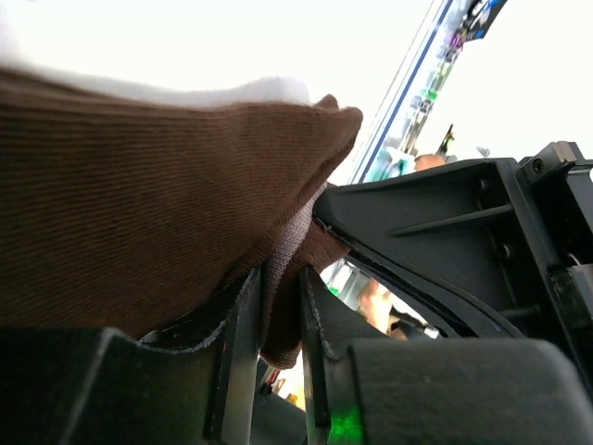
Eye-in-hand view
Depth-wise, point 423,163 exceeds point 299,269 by eighty-nine centimetres.
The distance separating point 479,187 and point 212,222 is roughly twelve centimetres.
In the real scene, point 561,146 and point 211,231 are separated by thirteen centimetres, point to point.
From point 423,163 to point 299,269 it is ninety-eight centimetres.
